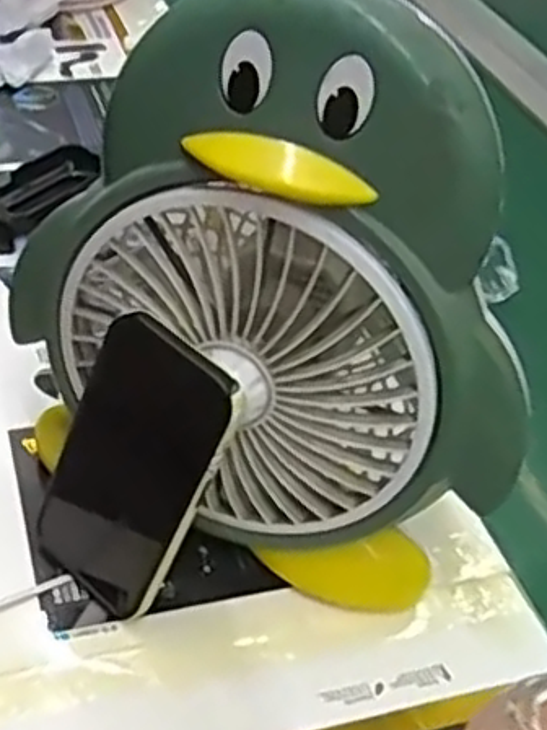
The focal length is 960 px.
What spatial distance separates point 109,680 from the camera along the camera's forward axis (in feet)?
1.52

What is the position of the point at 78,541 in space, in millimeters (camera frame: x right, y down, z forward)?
(-112, 102, 543)

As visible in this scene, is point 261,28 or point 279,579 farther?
point 279,579

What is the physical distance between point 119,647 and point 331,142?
0.874ft

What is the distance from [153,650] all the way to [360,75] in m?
0.29

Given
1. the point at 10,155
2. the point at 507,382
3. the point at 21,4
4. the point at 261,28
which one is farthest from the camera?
the point at 21,4

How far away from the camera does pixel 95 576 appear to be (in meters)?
0.52

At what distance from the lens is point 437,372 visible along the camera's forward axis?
424 mm

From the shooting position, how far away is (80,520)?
22.65 inches

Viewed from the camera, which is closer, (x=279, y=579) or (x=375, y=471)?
(x=375, y=471)

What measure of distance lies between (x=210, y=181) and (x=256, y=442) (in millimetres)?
126

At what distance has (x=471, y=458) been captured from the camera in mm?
450

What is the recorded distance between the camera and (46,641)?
1.545ft

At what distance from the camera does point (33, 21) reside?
3.093 feet

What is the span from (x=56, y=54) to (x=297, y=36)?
61.9 cm

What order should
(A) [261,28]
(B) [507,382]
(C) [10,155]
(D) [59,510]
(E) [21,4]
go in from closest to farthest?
1. (A) [261,28]
2. (B) [507,382]
3. (D) [59,510]
4. (C) [10,155]
5. (E) [21,4]

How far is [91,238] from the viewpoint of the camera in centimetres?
44.0

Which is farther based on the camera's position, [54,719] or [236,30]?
[54,719]

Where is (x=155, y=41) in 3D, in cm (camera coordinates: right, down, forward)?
(-5.0, -13.6, 39.8)

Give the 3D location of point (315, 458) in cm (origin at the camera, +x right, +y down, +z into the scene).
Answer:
(1.9, 4.4, 45.7)

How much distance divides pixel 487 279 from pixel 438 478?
1.001ft

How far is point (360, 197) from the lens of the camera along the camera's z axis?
39.3cm

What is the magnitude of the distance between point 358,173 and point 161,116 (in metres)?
0.09
